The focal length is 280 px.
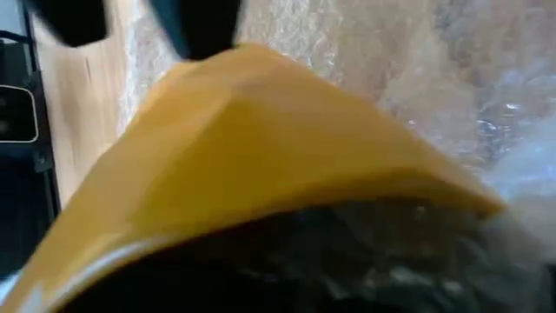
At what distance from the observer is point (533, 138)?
106 mm

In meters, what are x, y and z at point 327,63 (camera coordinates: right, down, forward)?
(0.024, -0.045, 0.135)

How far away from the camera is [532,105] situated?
4.15 inches

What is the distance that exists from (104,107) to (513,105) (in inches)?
9.07

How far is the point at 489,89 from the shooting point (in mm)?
110

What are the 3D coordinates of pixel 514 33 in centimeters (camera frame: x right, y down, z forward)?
(9.1, -4.7, 10.7)

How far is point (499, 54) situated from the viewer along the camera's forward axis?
109mm

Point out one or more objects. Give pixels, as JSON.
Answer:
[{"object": "yellow envelope", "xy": [261, 165]}]

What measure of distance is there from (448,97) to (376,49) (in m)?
0.037

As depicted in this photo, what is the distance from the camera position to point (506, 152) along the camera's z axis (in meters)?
0.109

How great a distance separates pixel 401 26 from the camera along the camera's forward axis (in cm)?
12.2

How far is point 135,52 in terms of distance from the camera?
183 millimetres

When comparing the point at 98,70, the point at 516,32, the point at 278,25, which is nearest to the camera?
the point at 516,32

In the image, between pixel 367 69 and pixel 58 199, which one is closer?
pixel 367 69

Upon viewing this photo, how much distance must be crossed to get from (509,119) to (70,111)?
0.876 feet

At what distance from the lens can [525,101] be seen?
0.106m

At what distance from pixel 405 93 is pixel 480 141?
0.115ft

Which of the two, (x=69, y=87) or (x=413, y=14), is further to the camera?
(x=69, y=87)
